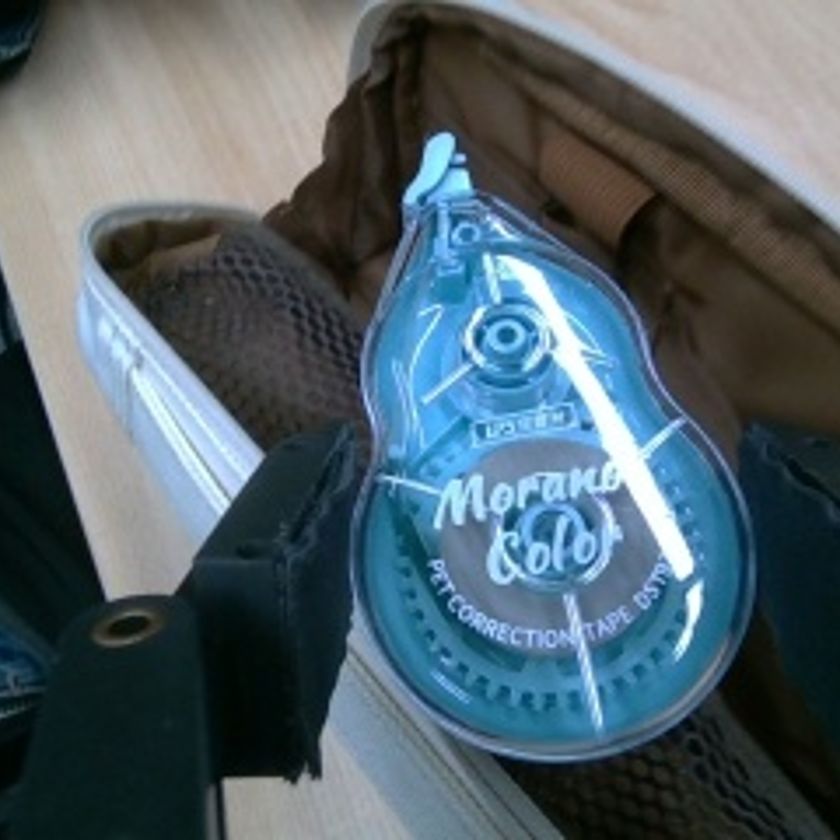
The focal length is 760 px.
1. Does the width of the teal correction tape dispenser exceed 2 centimetres?
yes
2. distance from camera to the teal correction tape dispenser? Tell me briefly.
8.0 centimetres, roughly.
3. What's the real length of the teal correction tape dispenser, longest dimension? Tell me briefly.
6.1 centimetres, roughly.
